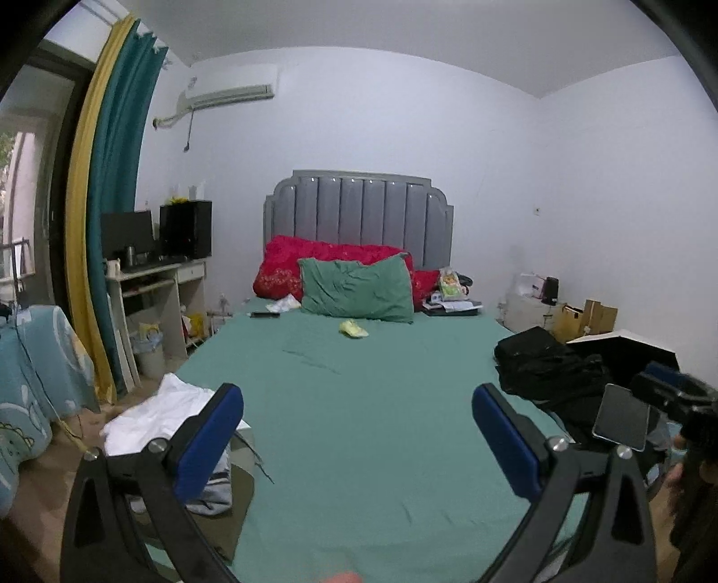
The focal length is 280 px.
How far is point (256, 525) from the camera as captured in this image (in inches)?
13.71

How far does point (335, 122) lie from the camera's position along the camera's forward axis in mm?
1935

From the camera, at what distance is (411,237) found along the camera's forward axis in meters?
2.177

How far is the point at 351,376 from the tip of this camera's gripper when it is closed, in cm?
80.2

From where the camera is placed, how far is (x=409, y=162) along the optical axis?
2063 millimetres

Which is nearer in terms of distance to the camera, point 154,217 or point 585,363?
point 585,363

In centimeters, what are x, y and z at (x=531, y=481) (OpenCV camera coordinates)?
(5.5, 5.5, 6.0)

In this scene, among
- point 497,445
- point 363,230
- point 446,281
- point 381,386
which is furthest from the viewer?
point 363,230

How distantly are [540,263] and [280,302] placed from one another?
254.3 cm

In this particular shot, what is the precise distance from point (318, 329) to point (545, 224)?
2556 millimetres

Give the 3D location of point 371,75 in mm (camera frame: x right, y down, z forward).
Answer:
(135, -2073, 1831)

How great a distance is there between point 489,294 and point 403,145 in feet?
5.225

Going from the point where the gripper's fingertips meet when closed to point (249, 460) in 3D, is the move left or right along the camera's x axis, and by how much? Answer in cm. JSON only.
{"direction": "left", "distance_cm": 21.5}

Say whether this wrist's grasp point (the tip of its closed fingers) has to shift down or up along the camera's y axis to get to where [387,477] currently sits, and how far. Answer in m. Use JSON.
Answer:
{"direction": "down", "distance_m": 0.326}

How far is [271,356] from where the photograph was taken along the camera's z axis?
99.6 cm

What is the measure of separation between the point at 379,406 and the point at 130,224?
200.4cm

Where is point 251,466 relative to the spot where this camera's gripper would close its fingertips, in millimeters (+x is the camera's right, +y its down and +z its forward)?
(-209, 286, 327)

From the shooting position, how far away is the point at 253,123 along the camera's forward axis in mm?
1885

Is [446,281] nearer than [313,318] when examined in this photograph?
No

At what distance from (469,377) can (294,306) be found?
43.09 inches

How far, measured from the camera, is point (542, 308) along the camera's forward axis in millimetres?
2145

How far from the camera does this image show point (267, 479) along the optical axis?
46.3 centimetres

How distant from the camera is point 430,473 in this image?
1.655 ft

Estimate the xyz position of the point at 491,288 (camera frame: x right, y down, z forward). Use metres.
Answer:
(1.306, -0.171, 2.437)

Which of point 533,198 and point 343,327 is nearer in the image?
point 343,327

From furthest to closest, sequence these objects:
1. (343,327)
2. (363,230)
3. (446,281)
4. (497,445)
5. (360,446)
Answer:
(363,230) > (446,281) > (343,327) > (360,446) > (497,445)

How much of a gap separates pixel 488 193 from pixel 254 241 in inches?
83.31
